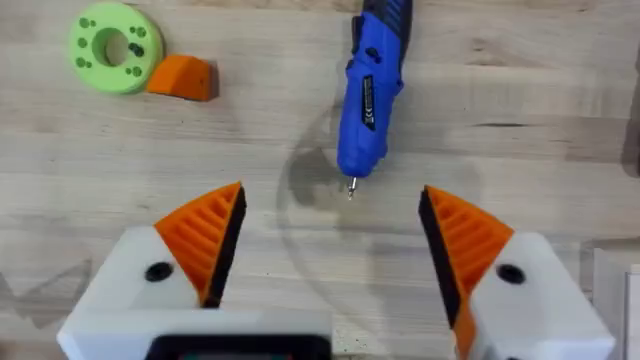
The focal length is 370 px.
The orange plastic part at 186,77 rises 9 cm from the table.
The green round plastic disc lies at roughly 36 cm from the camera.
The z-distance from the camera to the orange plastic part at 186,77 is 32 cm.
